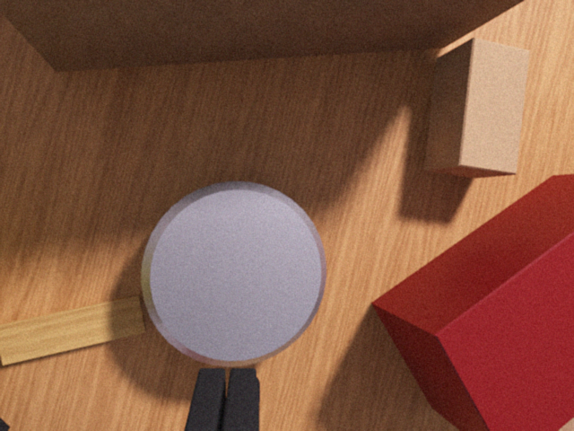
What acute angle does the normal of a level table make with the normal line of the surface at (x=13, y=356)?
0 degrees
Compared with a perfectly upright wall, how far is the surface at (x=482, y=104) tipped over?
90 degrees
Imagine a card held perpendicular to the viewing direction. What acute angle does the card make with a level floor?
14 degrees
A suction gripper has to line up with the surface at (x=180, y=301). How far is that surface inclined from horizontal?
0 degrees
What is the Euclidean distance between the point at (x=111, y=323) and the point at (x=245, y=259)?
76 millimeters
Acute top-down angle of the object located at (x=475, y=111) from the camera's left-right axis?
83 degrees
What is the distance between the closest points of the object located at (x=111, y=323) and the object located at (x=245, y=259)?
5 millimeters
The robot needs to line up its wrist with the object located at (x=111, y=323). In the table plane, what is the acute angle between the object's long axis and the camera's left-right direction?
10 degrees
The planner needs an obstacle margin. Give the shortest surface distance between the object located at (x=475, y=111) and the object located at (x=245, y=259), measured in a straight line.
80 millimeters
